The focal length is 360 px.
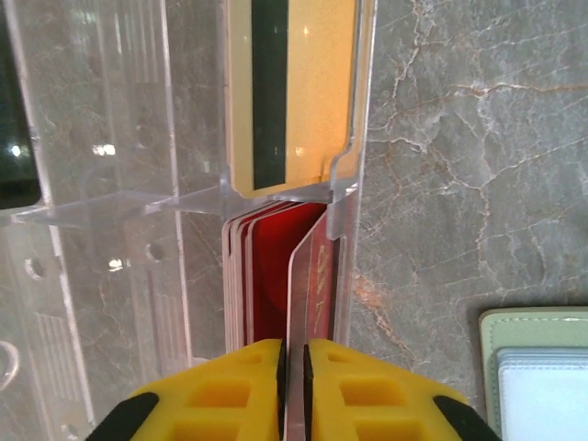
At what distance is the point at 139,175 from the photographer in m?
0.17

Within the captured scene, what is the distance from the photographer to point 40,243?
0.20 m

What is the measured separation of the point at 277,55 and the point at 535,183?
0.10m

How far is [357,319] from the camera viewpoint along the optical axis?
15.5cm

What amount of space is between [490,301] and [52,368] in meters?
0.26

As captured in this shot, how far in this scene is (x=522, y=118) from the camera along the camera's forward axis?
0.379 ft

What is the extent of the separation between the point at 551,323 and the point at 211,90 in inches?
6.02

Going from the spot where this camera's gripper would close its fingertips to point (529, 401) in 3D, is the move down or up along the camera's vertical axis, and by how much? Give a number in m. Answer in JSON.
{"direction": "down", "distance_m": 0.033}

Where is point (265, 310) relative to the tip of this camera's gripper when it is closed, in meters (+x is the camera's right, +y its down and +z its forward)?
(-0.008, -0.009, 0.010)

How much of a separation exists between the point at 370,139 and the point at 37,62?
0.510ft

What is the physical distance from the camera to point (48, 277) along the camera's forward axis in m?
0.21

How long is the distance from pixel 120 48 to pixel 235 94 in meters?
0.10

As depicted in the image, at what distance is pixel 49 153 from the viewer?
0.18 m

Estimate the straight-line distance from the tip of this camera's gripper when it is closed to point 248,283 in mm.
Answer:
22

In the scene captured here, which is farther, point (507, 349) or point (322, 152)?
point (507, 349)

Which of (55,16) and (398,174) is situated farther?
(55,16)

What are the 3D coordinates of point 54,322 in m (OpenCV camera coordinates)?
(-0.142, 0.061, 0.216)

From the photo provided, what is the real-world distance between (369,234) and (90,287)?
0.15m

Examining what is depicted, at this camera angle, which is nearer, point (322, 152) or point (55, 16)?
point (322, 152)

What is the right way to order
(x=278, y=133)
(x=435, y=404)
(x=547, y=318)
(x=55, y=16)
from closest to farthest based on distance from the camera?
(x=435, y=404)
(x=278, y=133)
(x=547, y=318)
(x=55, y=16)

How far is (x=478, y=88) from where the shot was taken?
0.384 feet

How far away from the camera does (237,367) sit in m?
0.07

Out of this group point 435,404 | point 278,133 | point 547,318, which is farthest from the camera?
point 547,318

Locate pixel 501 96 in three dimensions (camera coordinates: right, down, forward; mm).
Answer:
(68, -40, 116)

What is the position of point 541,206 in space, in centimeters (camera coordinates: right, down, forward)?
(8.6, -0.5, 12.1)

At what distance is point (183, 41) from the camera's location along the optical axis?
0.14 m

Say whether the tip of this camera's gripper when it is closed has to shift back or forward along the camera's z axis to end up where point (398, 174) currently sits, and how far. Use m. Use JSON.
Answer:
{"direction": "forward", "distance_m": 0.039}
